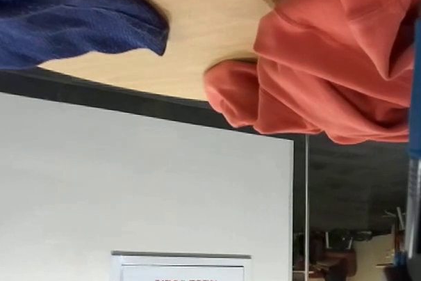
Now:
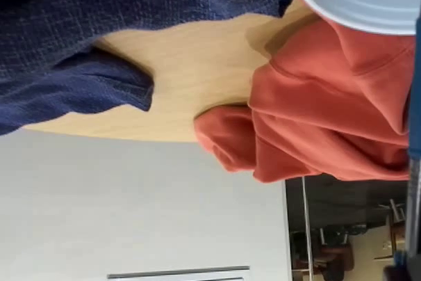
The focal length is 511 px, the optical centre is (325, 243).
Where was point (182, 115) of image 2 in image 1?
[193, 67]
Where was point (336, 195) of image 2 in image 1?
[342, 197]
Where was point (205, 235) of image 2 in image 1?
[210, 221]
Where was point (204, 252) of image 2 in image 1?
[208, 238]
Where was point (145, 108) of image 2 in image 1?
[160, 52]
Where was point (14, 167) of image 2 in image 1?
[31, 139]
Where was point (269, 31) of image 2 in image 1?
out of view
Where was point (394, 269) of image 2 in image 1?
on the gripper
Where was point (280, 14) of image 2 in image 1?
out of view
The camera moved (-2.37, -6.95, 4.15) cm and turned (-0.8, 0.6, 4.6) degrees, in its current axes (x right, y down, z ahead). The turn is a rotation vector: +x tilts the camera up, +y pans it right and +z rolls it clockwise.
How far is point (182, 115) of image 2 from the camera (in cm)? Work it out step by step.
In image 1: (193, 67)
Lens distortion: small
Corrected for the turn = (193, 67) rotated by (0.8, -0.6, -4.6) degrees = (173, 70)
Disparity in y = 70 - 115 = -45 px
Pixels from centre = 70 - 243 = -173 px
Depth = (focal length × move down - pixels from centre × move ahead) / disparity = (511 × (-6.95) - (-173) × 4.15) / (-45) = (-3551.45 - (-717.95)) / (-45) = -2833.5 / (-45) = 63.0 cm
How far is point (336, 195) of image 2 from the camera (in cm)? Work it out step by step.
In image 1: (342, 197)
Lens distortion: small
Corrected for the turn = (342, 197) rotated by (0.8, -0.6, -4.6) degrees = (333, 189)
Disparity in y = 189 - 195 = -6 px, too small to triangulate
Depth by eye ≈ 459.7 cm
